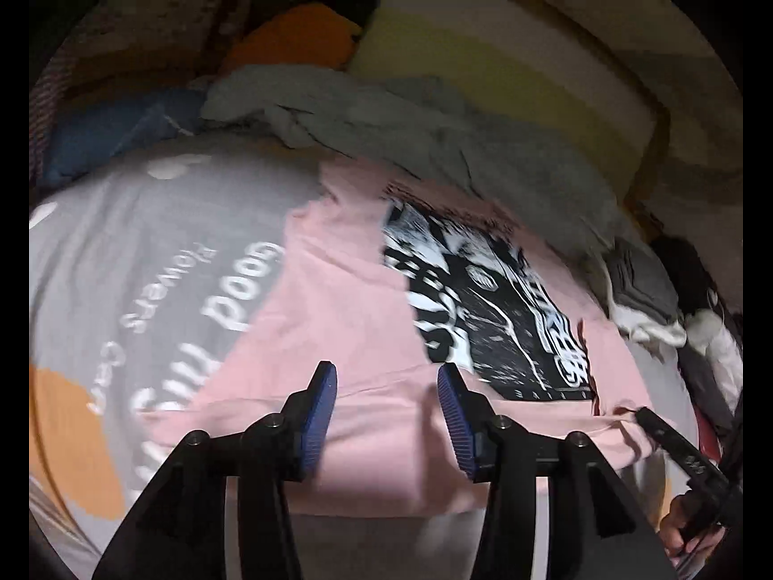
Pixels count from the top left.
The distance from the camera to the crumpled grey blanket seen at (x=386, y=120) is 21.4 inches.
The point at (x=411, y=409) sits 5.5 inches from the camera.
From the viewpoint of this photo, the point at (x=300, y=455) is 2.6 inches away.
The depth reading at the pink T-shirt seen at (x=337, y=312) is 6.8 inches.
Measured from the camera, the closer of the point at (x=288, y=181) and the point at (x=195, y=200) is the point at (x=195, y=200).
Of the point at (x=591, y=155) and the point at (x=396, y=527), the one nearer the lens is the point at (x=396, y=527).
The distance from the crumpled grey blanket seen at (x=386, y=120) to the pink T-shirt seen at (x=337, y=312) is 22.3 inches.
